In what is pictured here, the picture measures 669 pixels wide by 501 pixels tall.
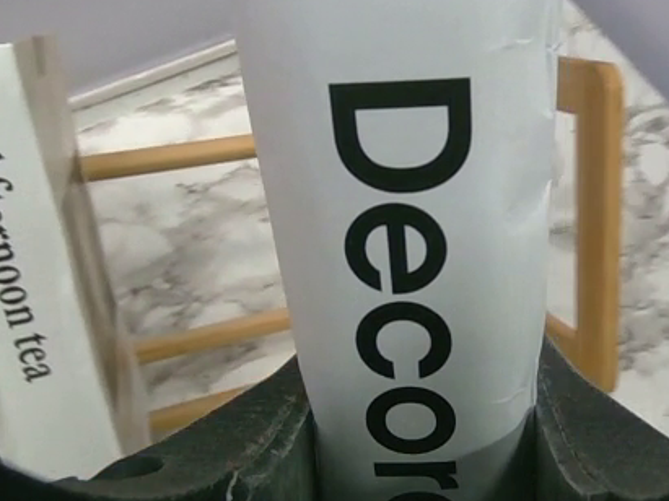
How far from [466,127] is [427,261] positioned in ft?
0.055

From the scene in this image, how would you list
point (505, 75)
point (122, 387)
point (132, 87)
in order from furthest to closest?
point (132, 87) > point (122, 387) > point (505, 75)

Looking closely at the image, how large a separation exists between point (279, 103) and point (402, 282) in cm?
2.5

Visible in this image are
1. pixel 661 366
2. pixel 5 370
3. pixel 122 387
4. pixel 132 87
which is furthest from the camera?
pixel 132 87

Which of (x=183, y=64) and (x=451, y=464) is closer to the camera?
(x=451, y=464)

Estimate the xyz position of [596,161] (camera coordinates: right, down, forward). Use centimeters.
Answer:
(14.2, -4.8, 36.4)

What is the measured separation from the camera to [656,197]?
621 mm

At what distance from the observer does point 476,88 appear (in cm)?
7.3

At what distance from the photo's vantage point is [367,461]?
3.87 inches

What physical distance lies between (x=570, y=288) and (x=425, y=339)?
511 millimetres

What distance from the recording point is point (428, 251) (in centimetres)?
8.2

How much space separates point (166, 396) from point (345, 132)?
0.446 meters

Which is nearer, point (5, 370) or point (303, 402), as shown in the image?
point (303, 402)

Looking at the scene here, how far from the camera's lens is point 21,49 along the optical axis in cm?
26.7

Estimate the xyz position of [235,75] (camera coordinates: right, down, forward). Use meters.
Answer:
(-0.082, -0.150, 0.629)

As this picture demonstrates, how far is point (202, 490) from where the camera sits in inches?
2.52

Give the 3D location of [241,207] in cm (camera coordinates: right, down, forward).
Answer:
(-6.8, -3.3, 56.7)

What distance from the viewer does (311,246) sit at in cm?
8.6

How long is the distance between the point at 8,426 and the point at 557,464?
0.264 meters

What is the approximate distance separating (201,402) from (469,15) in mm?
425

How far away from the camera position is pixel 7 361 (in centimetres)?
28.6

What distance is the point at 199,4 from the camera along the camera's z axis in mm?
606
